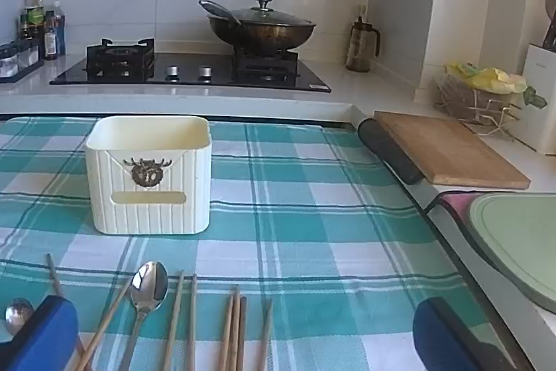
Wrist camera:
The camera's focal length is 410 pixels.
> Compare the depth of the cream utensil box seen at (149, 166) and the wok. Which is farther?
the wok
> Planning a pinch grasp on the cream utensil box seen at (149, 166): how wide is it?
6.2 in
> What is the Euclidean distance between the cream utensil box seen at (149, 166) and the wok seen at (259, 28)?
27.2 in
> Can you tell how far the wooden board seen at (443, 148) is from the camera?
27.1 in
